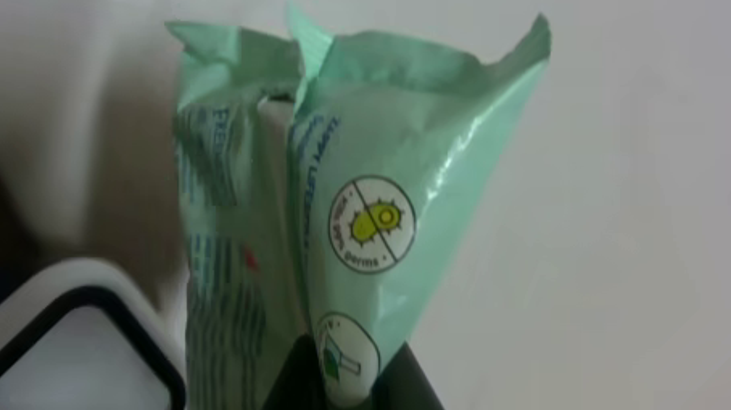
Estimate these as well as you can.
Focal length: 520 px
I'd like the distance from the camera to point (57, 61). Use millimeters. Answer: Its depth is about 181 millimeters.
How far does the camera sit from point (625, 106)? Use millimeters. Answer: Roughly 160 millimeters.
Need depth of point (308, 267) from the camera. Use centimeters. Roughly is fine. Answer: That's 9 centimeters.
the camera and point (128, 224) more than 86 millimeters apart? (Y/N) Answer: Y.
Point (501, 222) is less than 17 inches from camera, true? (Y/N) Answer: Y.
